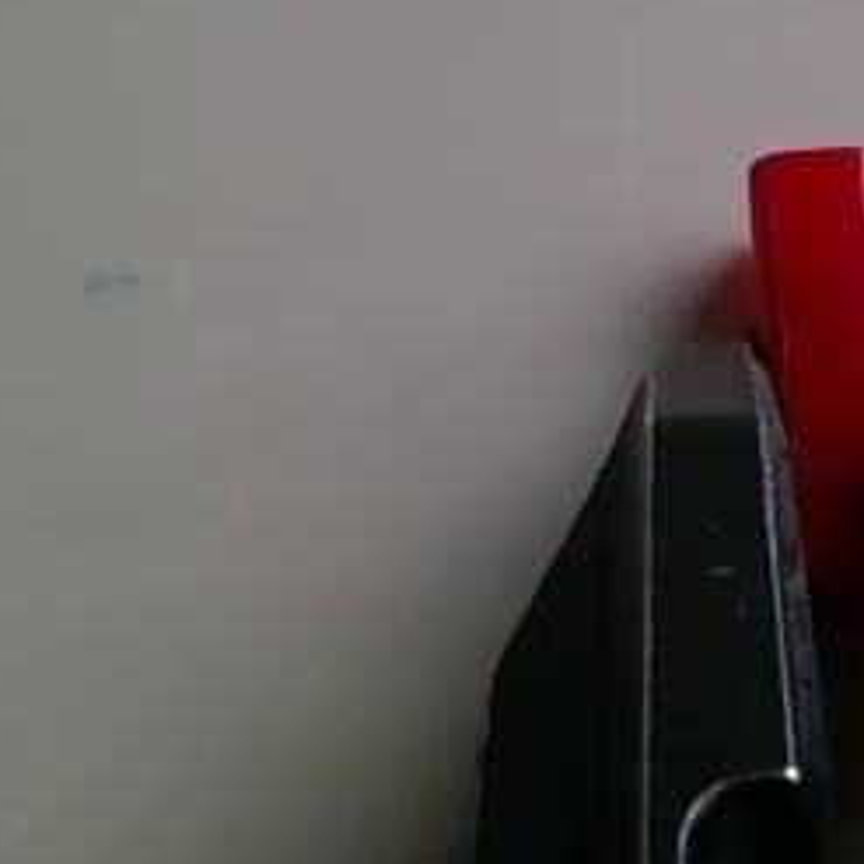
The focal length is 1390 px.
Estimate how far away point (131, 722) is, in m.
0.095
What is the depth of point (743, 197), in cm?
11.2
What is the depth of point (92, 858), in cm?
9.1
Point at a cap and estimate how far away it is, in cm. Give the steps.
Position in the image: (827, 299)
Edge pixels: (812, 148), (856, 586)
Span in pixels = √((856 − 812)² + (586 − 148)²) = 440 px
Real span ≈ 3.2 cm
Distance = focal length × real span / span in pixels = 1390 × 3.2 / 440 = 10.1 cm
